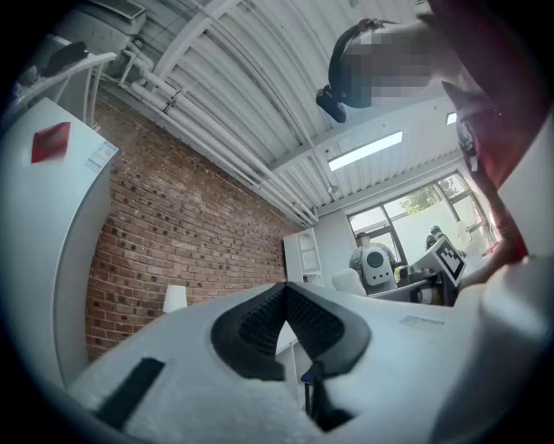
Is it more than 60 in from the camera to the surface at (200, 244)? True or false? false
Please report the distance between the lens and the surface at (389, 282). 106 cm
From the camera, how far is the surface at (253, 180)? 186 cm
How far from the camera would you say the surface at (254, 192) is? 206 cm
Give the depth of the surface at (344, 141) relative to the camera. 175 cm
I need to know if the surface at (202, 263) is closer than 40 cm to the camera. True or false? false
